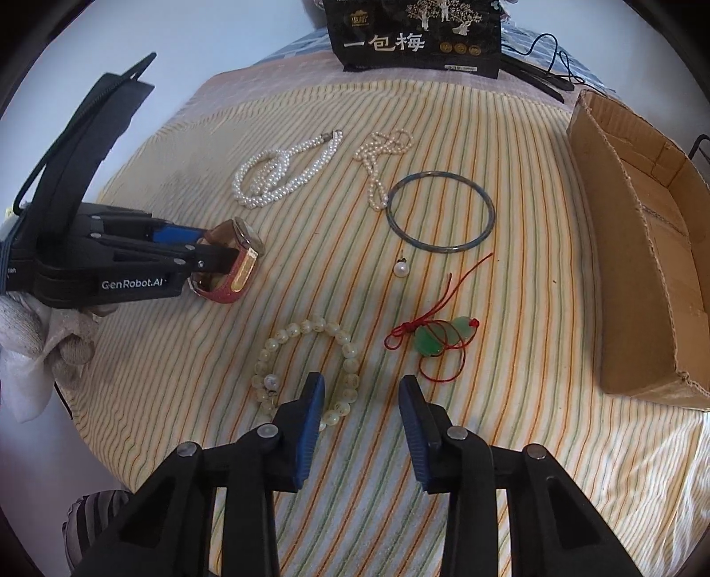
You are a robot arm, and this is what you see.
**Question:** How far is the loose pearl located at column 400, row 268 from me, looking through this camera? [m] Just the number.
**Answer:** 0.14

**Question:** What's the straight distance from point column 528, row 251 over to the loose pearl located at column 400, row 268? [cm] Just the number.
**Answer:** 8

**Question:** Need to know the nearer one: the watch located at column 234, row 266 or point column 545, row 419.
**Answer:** point column 545, row 419

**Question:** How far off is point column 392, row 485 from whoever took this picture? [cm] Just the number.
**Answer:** 11

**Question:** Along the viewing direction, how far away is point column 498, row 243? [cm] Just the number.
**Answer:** 14

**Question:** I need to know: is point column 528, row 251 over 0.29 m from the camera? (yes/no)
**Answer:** no

